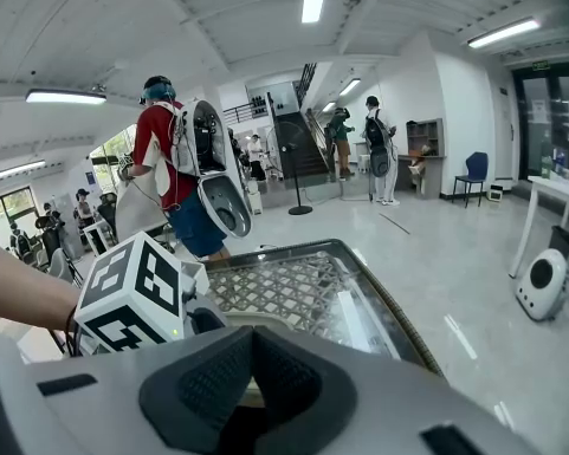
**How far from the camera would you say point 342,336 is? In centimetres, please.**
26.5

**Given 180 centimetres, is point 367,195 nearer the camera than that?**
Nope

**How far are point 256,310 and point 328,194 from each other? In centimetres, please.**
344.2

